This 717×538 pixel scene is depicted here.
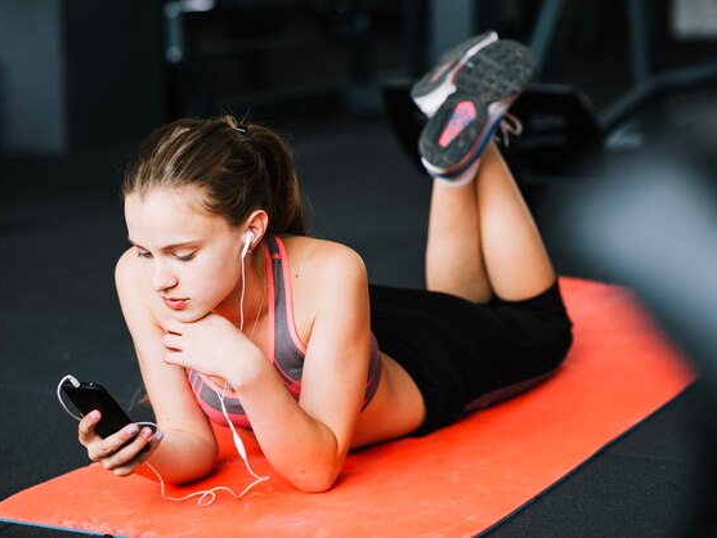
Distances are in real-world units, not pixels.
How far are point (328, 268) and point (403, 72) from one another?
6.58m

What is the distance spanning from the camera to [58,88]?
5.74 meters

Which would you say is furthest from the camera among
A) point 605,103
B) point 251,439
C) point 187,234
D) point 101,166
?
point 605,103

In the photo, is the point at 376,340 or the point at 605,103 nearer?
the point at 376,340

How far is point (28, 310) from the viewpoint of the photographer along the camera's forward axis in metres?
3.08

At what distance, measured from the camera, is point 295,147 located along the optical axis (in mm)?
5782

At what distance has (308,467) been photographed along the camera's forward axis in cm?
167

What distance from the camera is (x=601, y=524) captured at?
1652 mm

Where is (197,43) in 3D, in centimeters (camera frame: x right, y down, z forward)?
(-95, -133, 649)

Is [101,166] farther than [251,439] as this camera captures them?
Yes

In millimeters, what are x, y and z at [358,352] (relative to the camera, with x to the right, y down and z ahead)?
(0, 127, 1685)

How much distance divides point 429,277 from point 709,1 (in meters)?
10.6

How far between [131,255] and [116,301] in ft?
4.76

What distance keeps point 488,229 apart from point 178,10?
4.46 m

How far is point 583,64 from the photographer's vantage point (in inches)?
365

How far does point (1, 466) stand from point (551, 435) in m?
0.99

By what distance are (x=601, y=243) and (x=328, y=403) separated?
224 centimetres

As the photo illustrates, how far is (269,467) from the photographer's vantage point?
1858 millimetres

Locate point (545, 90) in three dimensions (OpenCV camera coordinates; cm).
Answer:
(61, -58, 359)

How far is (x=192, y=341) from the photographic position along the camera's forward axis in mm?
1550

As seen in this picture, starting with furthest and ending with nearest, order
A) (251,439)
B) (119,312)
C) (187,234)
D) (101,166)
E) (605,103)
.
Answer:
(605,103), (101,166), (119,312), (251,439), (187,234)

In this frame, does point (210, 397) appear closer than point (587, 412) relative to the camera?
Yes

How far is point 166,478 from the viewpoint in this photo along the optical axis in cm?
173
